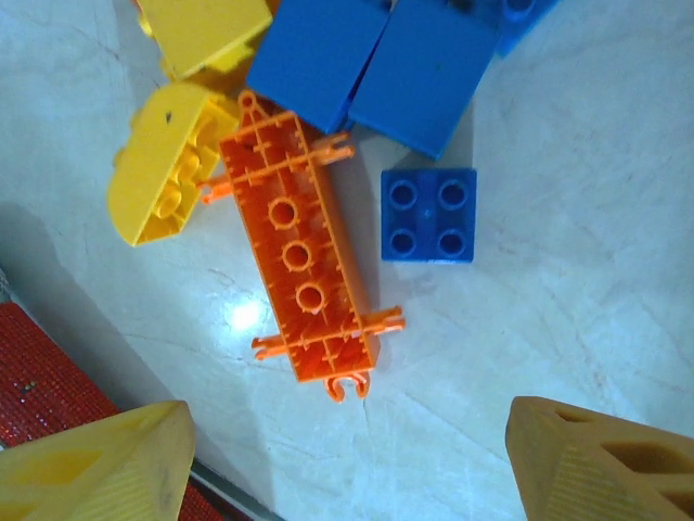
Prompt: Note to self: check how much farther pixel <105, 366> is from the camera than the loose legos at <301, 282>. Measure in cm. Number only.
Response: 5.3

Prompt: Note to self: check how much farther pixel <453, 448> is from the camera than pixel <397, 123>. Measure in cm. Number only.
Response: 5.3

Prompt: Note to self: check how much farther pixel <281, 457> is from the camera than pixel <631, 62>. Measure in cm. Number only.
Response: 6.1

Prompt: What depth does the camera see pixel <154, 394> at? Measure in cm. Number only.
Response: 20.8

